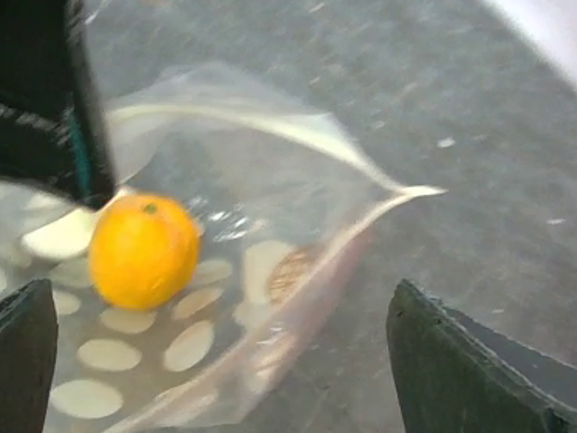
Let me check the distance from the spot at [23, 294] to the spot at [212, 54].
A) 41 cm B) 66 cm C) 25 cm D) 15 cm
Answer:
A
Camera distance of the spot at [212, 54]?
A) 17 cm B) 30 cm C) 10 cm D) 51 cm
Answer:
D
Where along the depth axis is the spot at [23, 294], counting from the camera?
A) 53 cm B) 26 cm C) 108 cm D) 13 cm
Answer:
D
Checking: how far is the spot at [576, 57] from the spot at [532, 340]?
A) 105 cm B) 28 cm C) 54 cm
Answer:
B
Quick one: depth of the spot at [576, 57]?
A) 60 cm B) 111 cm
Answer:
A
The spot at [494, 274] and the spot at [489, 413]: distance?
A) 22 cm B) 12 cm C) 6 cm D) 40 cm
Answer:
D
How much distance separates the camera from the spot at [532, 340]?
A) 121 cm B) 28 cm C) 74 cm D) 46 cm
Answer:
D
